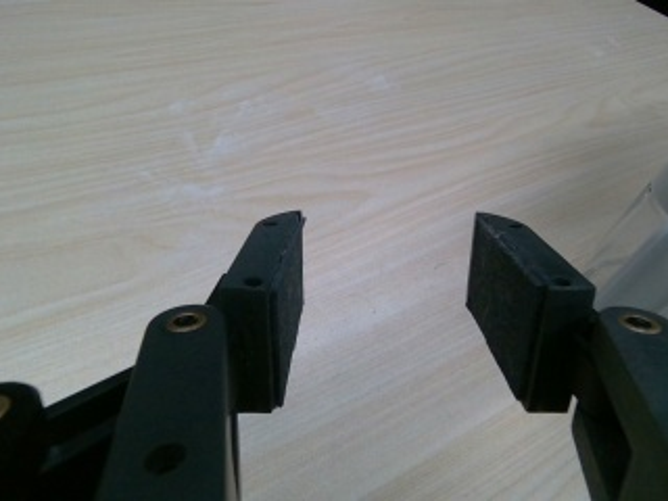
Of pixel <368, 470> and pixel <126, 209>, the one in front from the camera's view is pixel <368, 470>.
Looking at pixel <495, 249> and pixel <136, 312>, the camera sits closer to pixel <495, 249>.
The distance from the camera to pixel <410, 216> is 0.25 meters.
The camera is separated from pixel <437, 132> by 0.30 meters.
The distance from the camera to pixel <236, 345> comes out to 0.08 meters.
